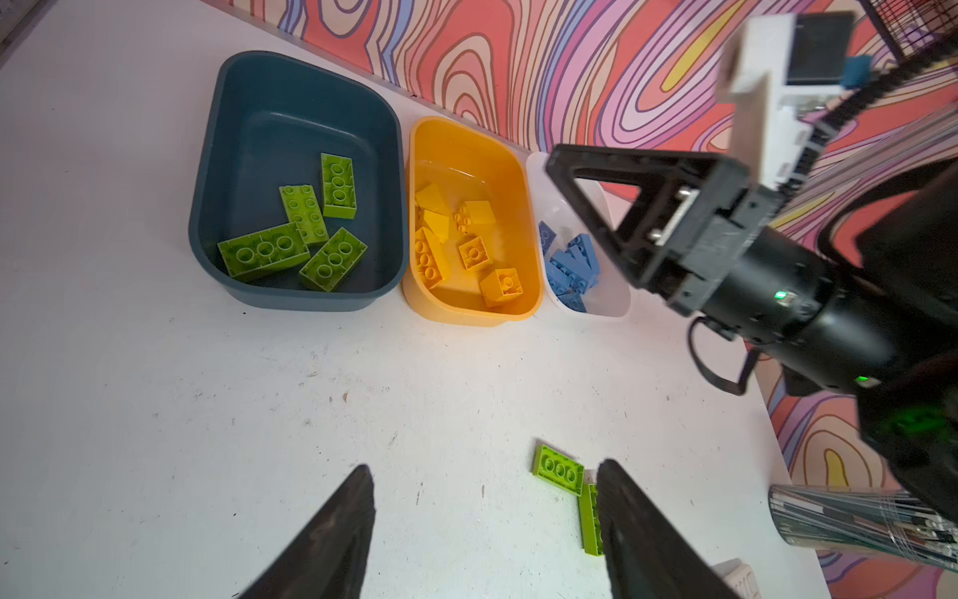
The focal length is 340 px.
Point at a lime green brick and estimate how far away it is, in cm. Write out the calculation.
Position in the image: (271, 250)
Opposite edges: (257, 231), (270, 272)
Size in the image = sqrt((270 - 257)**2 + (272 - 231)**2) = 43 px
Real size ~ 3.9 cm
Distance from the camera = focal length * real size / size in the image = 340 * 3.9 / 43 = 30.8 cm
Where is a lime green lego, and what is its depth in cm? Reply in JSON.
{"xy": [337, 256], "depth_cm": 33.6}
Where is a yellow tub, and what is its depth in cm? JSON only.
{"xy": [457, 158], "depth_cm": 47.0}
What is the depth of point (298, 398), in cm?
29.6
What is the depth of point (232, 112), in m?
0.321
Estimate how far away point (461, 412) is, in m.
0.362
